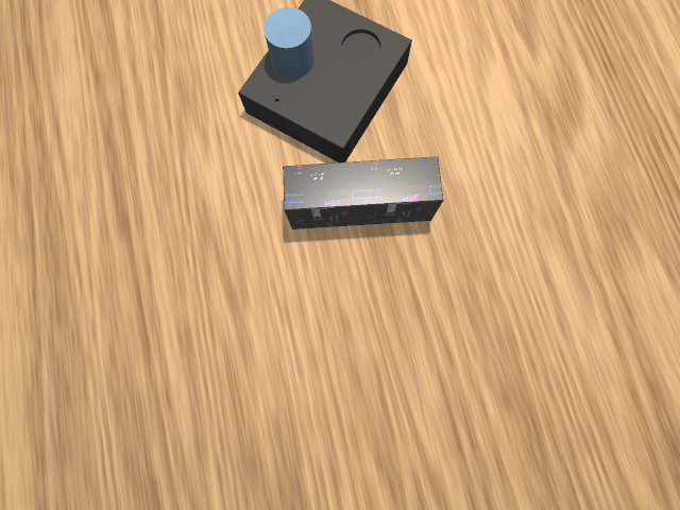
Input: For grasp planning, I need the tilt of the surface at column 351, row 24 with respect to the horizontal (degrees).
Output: 2°
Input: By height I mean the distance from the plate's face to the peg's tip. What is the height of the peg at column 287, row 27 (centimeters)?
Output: 4 cm
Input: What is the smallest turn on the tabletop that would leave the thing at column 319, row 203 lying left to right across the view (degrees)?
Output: 3°
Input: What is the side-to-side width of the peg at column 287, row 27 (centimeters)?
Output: 4 cm
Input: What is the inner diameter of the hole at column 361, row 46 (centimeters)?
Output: 4 cm
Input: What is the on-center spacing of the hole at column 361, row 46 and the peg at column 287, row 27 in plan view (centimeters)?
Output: 7 cm
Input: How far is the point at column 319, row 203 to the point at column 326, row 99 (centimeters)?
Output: 12 cm
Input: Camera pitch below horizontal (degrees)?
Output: 77°
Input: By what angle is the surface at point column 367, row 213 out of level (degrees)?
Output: 90°
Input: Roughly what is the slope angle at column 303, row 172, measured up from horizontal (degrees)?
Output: 0°
